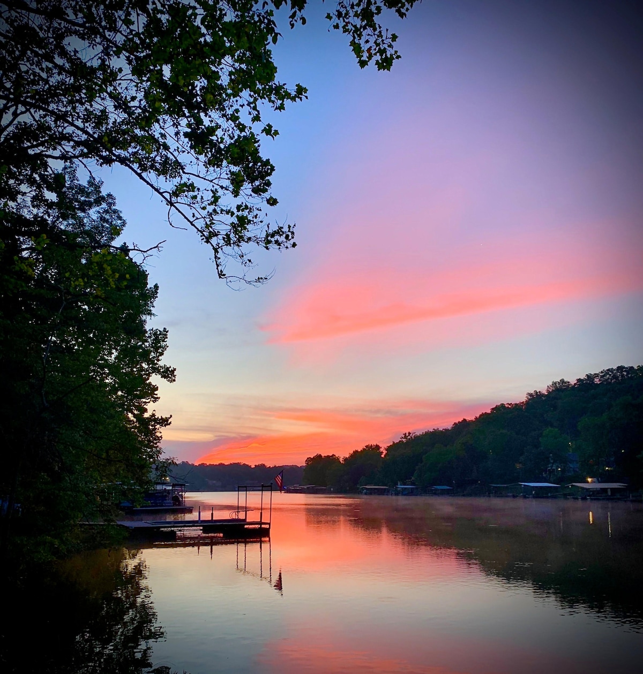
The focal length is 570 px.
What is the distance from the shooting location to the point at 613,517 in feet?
188

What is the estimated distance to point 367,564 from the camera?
30688mm

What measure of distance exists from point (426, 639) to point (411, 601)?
4.72 metres

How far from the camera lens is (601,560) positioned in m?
29.8

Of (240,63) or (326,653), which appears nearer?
(240,63)

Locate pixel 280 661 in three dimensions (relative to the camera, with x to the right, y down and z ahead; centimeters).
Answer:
(-105, 831, 1456)

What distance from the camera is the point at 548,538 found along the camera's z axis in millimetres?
40969

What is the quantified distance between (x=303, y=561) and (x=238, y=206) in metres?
26.7

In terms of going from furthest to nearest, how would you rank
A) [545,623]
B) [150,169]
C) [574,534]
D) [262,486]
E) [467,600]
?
[262,486]
[574,534]
[467,600]
[545,623]
[150,169]

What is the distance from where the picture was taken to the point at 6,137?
470 inches

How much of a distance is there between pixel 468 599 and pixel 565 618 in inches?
151

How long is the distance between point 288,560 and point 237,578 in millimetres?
6901

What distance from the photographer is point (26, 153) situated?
12367 millimetres

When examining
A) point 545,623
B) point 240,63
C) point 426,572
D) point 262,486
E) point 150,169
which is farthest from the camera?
point 262,486

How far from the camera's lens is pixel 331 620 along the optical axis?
61.8 feet

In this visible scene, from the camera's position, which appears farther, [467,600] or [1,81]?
[467,600]

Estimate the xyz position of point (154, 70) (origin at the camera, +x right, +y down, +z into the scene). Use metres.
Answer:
(-2.79, -4.44, 9.49)

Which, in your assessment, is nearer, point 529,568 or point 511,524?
point 529,568

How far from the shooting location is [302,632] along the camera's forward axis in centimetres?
1744

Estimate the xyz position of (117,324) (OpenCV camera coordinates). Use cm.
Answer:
(-738, -47, 2062)

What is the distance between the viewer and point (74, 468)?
1827 cm

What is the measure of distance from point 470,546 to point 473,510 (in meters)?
42.9

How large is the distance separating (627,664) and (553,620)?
418 cm
